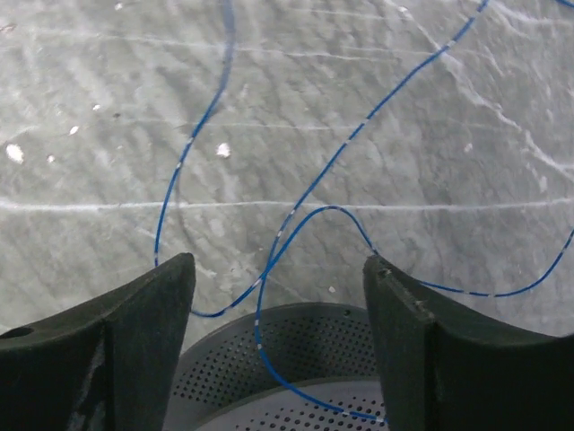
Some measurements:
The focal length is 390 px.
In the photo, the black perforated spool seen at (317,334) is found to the right of the gripper.
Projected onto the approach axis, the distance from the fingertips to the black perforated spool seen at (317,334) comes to 0.4 inches.
